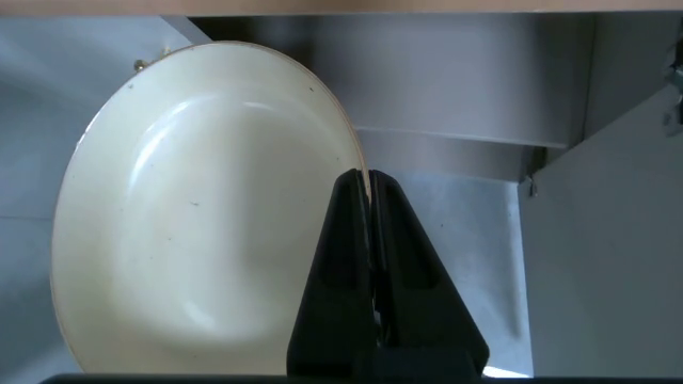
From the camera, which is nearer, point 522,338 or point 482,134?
point 482,134

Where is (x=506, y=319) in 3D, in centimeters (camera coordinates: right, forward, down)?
(39.5, 81.3, 30.3)

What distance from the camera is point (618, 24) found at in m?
0.401

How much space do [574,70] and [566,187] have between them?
0.160 meters

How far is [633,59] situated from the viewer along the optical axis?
369 mm

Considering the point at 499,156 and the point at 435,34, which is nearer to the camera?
the point at 435,34

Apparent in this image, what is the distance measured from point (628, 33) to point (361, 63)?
13.25 inches

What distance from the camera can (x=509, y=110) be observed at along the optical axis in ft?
1.588

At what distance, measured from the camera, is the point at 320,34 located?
1.873 feet

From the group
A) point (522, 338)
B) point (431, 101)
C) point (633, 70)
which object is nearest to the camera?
point (633, 70)

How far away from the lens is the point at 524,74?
48.2cm

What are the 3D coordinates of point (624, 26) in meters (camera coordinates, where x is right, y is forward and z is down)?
(0.325, 0.388, -0.188)

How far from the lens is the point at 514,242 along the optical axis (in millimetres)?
829

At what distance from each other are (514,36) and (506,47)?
0.060 ft

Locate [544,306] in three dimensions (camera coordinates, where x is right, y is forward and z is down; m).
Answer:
(0.359, 0.599, 0.201)

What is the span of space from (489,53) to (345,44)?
0.220 metres

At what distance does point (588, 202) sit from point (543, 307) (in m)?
0.262

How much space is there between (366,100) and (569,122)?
28.7cm

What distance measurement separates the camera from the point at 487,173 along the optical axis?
83.4cm

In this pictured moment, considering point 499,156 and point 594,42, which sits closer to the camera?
point 594,42

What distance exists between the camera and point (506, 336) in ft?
2.649

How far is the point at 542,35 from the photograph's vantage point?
477mm

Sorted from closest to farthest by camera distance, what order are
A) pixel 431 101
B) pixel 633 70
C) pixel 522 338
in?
pixel 633 70 < pixel 431 101 < pixel 522 338
